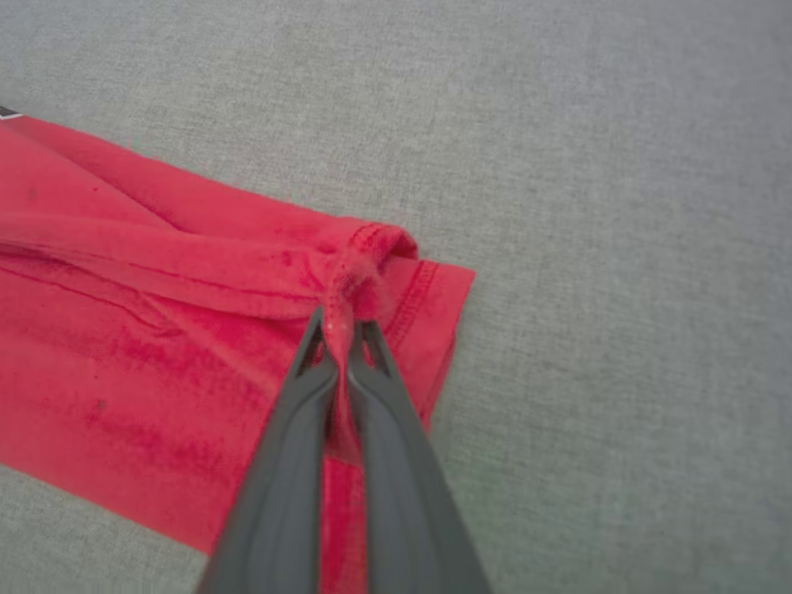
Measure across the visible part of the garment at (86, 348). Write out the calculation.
Actual span ≈ 13.9 cm
Opposite edges: (46, 480), (146, 159)
Span in pixels = √((146 − 46)² + (480 − 159)²) = 336 px
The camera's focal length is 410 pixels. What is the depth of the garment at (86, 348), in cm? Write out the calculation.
Depth = focal length × actual span ÷ span in pixels = 410 × 13.9 ÷ 336 = 17.0 cm
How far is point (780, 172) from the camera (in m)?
0.159
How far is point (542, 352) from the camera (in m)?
0.143
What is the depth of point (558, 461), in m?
0.132
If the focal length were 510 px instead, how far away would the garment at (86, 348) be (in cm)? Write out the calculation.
Depth = focal length × actual span ÷ span in pixels = 510 × 13.9 ÷ 336 = 21.1 cm
